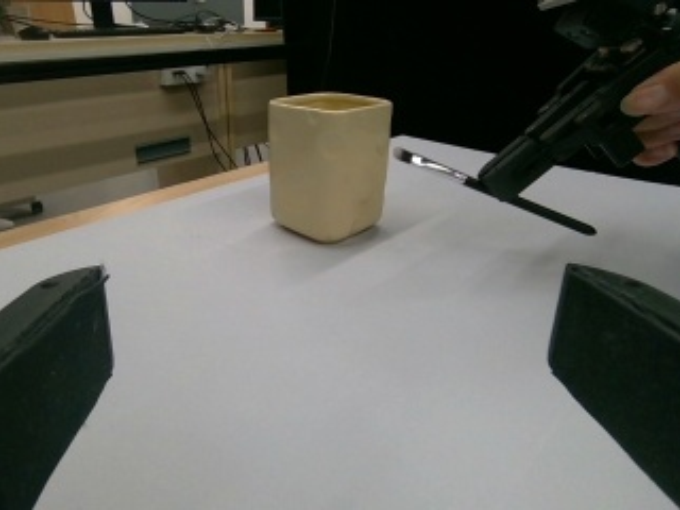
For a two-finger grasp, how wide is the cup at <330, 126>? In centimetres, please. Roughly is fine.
10
